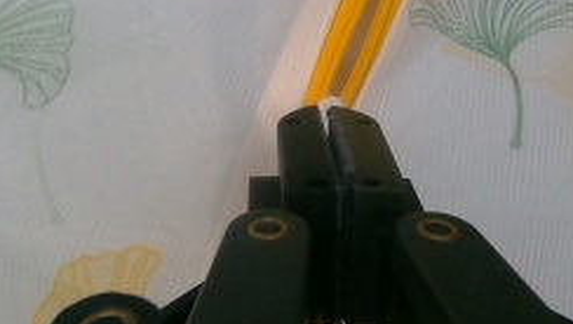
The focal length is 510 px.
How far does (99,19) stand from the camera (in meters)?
0.135

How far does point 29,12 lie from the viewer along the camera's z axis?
5.29 inches

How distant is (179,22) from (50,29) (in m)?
0.033

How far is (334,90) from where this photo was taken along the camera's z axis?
5.20 inches

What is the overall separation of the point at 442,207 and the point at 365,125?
0.038m

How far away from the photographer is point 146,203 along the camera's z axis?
0.392 ft

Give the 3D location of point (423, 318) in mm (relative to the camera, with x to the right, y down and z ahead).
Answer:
(18, 20, 65)

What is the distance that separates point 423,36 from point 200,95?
0.063m

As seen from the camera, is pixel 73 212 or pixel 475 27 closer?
pixel 73 212

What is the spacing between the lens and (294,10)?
0.141 meters

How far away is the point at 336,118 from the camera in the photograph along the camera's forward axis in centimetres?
10.2

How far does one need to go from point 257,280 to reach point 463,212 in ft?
0.248

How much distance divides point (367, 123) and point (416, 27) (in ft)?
0.175

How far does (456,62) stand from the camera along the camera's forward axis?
0.138 metres

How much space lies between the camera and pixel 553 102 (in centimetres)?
13.7

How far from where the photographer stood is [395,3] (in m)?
0.142

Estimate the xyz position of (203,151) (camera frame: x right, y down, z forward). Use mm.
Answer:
(-20, -3, 125)

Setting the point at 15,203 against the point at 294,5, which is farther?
the point at 294,5

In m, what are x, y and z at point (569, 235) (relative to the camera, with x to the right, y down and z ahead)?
(0.069, 0.018, 0.124)

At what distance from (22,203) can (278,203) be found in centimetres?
6.7

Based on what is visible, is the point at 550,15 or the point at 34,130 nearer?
the point at 34,130
